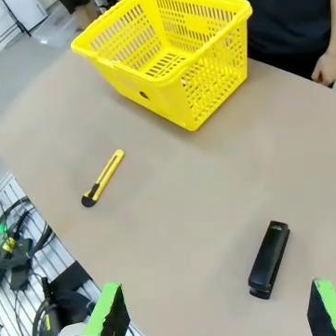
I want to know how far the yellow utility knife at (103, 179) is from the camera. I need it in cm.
It's about 71.3 cm away.
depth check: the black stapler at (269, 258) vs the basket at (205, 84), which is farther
Farther: the basket
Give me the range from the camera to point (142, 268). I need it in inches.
About 22.8 in.
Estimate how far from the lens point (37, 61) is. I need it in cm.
313.9 cm.
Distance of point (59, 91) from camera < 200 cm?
yes
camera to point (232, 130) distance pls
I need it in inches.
It's roughly 26.3 in from the lens.
